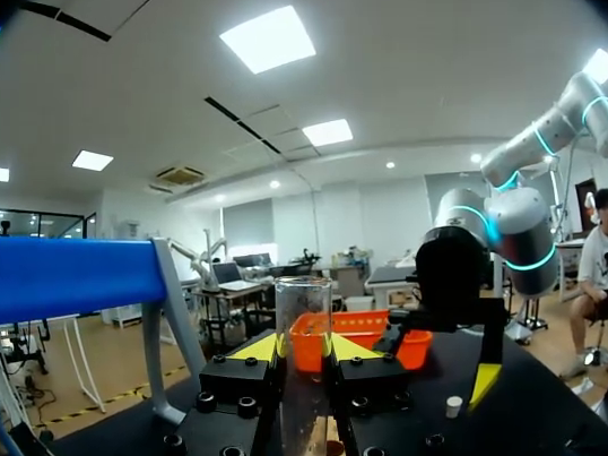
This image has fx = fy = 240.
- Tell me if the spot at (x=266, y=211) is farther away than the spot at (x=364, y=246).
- yep
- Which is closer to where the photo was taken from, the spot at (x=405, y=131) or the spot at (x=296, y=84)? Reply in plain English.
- Going with the spot at (x=296, y=84).
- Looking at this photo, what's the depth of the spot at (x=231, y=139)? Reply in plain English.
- Maybe 3.03 m.
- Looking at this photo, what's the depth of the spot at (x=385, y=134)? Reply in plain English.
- Roughly 3.24 m from the viewpoint.
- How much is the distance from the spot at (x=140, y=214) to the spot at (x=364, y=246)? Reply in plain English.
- Looks like 4.85 m.
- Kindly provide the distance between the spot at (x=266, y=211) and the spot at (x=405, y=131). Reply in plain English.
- I'd say 3.89 m.
